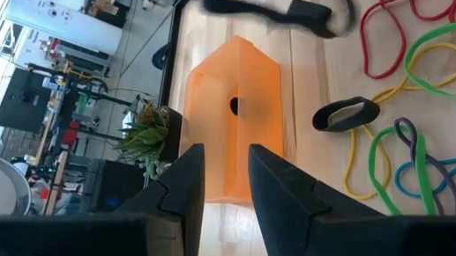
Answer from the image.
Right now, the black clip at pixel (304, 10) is 264 millimetres from the gripper tips.
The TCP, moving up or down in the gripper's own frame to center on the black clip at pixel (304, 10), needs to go 47 millimetres up.
